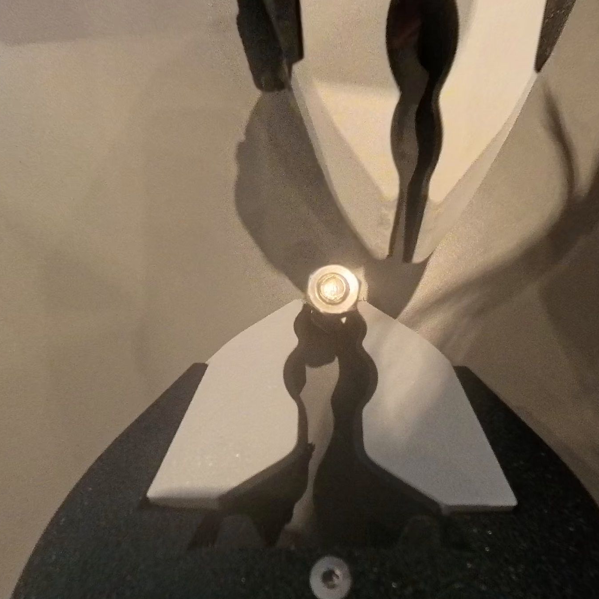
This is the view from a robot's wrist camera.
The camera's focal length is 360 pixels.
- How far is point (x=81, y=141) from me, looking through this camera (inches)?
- 7.1 inches
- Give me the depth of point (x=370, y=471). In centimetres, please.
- 6.6 centimetres
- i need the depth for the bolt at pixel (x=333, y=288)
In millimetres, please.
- 115 millimetres
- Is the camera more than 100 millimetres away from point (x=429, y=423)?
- no
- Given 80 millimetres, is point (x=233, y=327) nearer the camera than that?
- no
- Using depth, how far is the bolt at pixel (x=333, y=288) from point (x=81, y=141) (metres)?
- 0.146 metres
